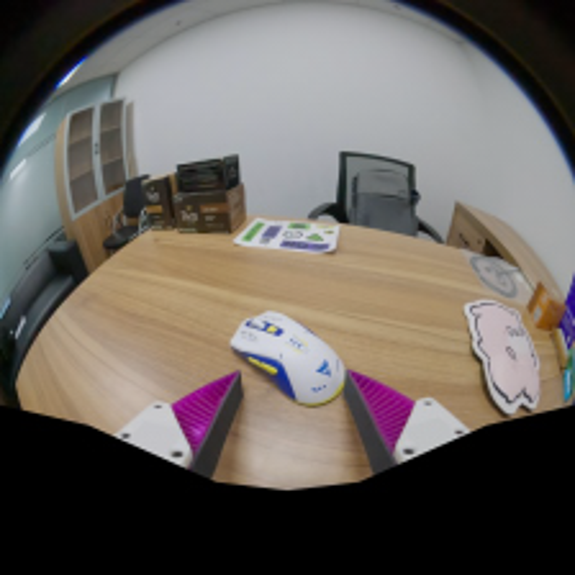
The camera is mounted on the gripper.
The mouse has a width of 6 centimeters.
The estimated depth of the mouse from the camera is 19 centimeters.
